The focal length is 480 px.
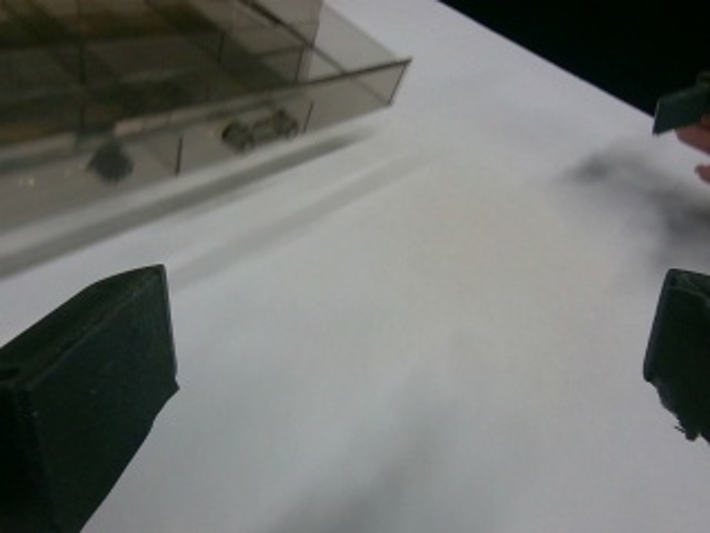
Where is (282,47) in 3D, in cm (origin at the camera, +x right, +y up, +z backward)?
(-4.3, 13.1, -28.9)

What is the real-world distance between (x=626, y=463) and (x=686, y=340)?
0.479 feet

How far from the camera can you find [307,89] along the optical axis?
21.3 cm

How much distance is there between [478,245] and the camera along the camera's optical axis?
267mm

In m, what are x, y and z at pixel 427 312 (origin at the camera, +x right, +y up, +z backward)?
(0.033, -0.021, -0.220)

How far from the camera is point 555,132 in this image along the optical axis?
412 millimetres

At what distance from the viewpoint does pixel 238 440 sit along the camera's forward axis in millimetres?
156

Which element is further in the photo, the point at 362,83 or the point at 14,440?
the point at 362,83

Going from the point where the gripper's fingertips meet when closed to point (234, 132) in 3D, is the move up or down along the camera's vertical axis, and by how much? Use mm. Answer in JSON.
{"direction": "up", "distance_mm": 61}

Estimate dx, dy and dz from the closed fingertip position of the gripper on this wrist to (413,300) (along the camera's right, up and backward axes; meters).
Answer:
(0.016, -0.008, -0.110)

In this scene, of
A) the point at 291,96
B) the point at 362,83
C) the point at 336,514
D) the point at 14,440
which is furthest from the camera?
the point at 362,83

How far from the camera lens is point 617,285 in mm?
278

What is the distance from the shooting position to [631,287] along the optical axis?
0.279 m

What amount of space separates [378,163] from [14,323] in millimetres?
205

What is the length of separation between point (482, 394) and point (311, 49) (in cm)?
22.9

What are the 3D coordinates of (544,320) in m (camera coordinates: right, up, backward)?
(0.095, -0.027, -0.238)

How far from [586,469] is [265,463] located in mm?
124

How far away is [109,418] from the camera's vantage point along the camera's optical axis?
0.070m

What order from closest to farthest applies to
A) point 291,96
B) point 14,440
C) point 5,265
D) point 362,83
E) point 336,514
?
point 14,440
point 336,514
point 5,265
point 291,96
point 362,83

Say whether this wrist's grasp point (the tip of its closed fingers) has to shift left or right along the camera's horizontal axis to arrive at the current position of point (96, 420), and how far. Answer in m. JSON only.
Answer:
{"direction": "left", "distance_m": 0.048}

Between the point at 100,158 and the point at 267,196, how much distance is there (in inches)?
3.83

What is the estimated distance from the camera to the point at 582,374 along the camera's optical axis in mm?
219

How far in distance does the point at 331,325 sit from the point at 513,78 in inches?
15.15

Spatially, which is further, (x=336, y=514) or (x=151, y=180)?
(x=151, y=180)

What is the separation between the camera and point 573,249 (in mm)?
291

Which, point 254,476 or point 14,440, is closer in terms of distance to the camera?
point 14,440

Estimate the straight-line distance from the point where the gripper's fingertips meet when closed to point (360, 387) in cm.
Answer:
7.9
